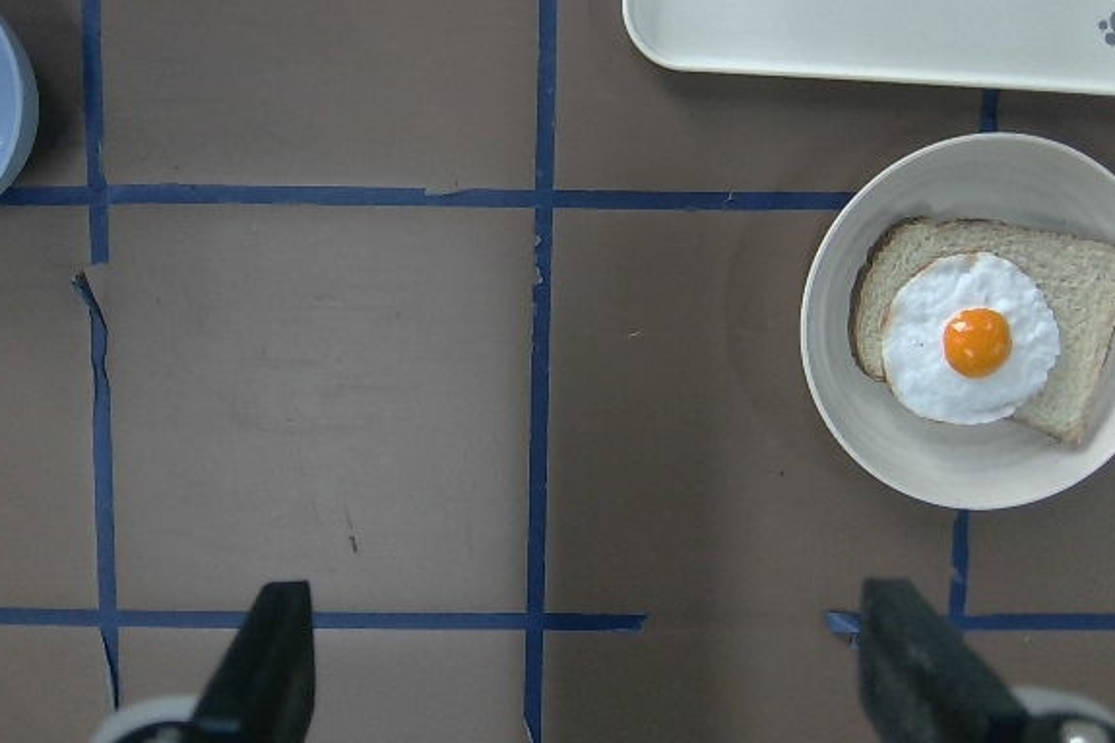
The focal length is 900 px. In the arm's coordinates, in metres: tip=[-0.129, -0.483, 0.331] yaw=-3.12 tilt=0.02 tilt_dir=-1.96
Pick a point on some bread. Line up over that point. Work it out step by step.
Bread: at (1079, 272)
Where the gripper would land: (527, 331)
Error right in the image ≈ 0.293 m
Error up in the image ≈ 0.033 m
Image right, in the arm's axes = (cos(yaw), sin(yaw)) = (cos(-3.12), sin(-3.12)) = (-1.000, -0.022)
Image up, in the arm's axes = (-sin(yaw), cos(yaw)) = (0.022, -1.000)
Move = error right · image right + error up · image up = 0.293 · (-1.000, -0.022) + 0.033 · (0.022, -1.000) = (-0.292, -0.039) m
New position = tip + move = (-0.129, -0.483) + (-0.292, -0.039) = (-0.421, -0.522) m
Distance to move = √((-0.292)² + (-0.039)²) = 0.295 m
Lined up already (within 0.02 m)? 0.295 ≥ 0.02, so no
